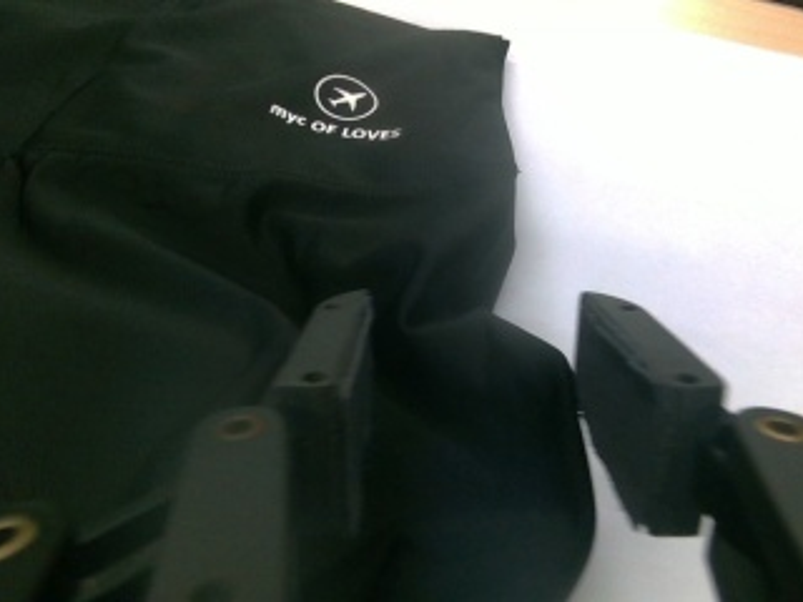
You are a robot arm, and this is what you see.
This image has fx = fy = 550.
**Question:** For someone standing in front of the camera and facing it, is the garment at 184,166 to their right or left?
A. right B. left
**Answer:** A

**Question:** Would lifting the garment at 184,166 straight up in the picture leave it on the right side of the image?
A. yes B. no
**Answer:** B

